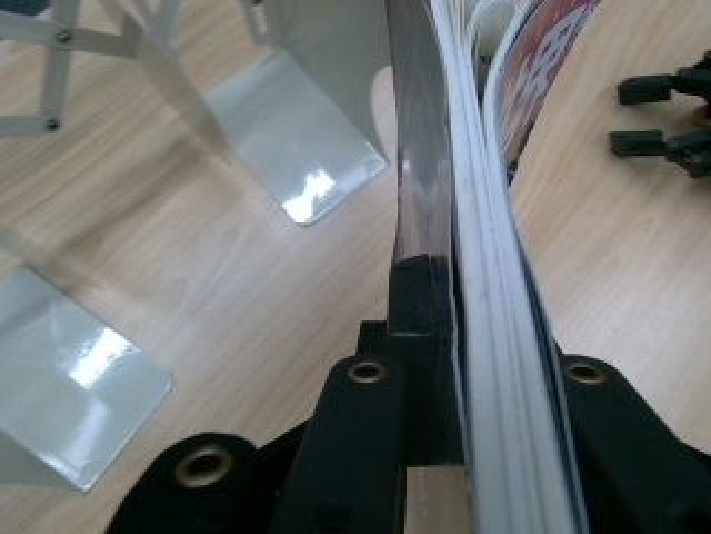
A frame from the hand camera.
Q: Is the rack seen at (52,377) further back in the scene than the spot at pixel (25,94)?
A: No
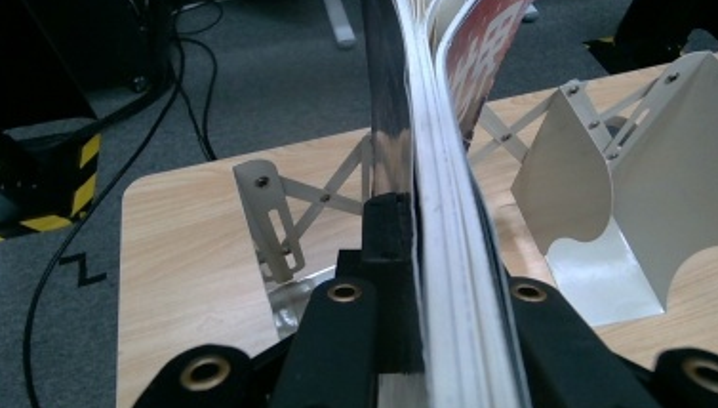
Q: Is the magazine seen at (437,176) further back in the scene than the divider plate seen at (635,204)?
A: No
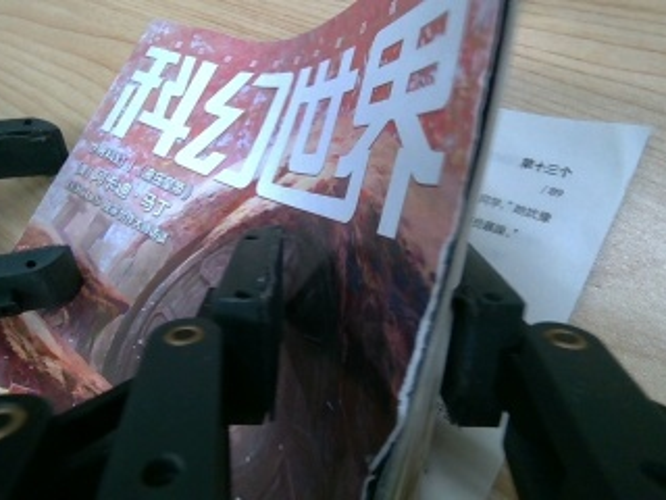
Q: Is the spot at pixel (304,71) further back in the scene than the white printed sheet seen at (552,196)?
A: Yes
